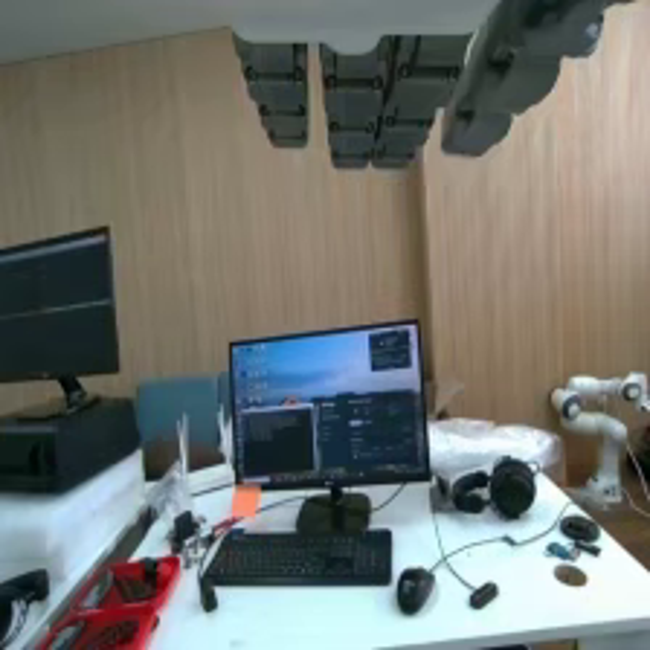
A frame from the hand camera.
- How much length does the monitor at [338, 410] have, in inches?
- 20.9 in
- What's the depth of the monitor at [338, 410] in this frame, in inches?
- 42.7 in
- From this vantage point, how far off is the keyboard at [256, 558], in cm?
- 96.1 cm
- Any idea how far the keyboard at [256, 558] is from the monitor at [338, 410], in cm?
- 34.4 cm
